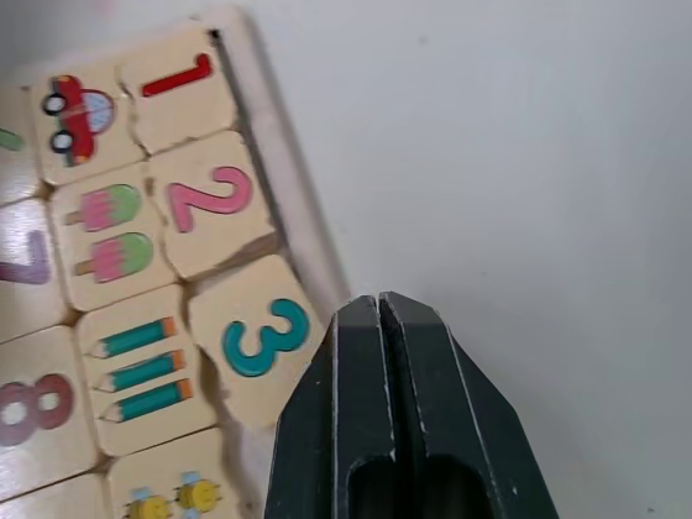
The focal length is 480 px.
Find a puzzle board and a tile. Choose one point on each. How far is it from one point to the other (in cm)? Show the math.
Puzzle board: at (140, 283), depth ≈ 12.5 cm
Tile: at (140, 357), depth ≈ 12.0 cm
Gap in the image plane ≈ 1.9 cm
Depth gap = 12.5 - 12.0 = 0.5 cm
Total distance = √(gap in the image plane² + depth gap²) = √(1.9² + 0.5²) = 2.0 cm
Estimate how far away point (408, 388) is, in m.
0.069
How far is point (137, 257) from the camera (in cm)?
12.7
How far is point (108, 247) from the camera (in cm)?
12.8
